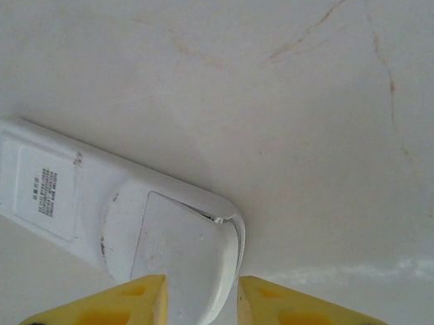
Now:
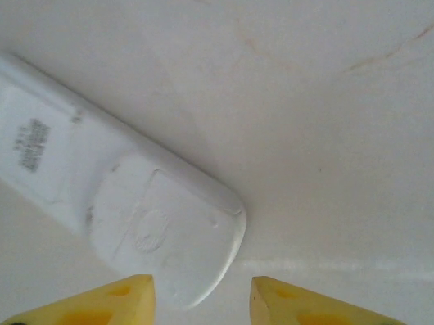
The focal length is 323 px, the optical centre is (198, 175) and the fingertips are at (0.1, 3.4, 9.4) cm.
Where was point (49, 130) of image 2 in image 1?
[57, 176]
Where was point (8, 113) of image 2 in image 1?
[23, 167]
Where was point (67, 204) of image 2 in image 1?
[83, 239]
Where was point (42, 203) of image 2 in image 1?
[62, 242]
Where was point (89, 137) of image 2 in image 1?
[90, 175]
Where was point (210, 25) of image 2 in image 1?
[153, 40]
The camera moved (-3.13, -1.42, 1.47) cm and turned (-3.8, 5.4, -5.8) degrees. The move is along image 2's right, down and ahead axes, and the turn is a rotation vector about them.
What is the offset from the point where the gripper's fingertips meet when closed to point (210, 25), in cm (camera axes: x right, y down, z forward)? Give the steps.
Same point in image 1: (153, 40)
Lens distortion: small
Without the rotation = (153, 40) rotated by (3.8, -5.4, 5.8) degrees = (135, 6)
Parallax in x = 135 - 210 = -75 px
Pixels from centre = 135 - 198 = -63 px
Depth = (focal length * move right - pixels from centre * move ahead) / parallax = (323 * (-3.13) - (-63) * 1.47) / (-75) = (-1010.99 - (-92.61)) / (-75) = -918.38 / (-75) = 12.2 cm
Right of the camera = (x - centre x) * depth / focal length = (210 - 198) * 12.2 / 323 = 0.5 cm
Down from the camera = (y - centre y) * depth / focal length = (25 - 175) * 12.2 / 323 = -5.7 cm
From the fingertips = (right, down, depth) - fingertips = (0.5, -5.7, 12.2) - (0.1, 3.4, 9.4) = (0.4, -9.1, 2.8) cm
Between the fingers? no
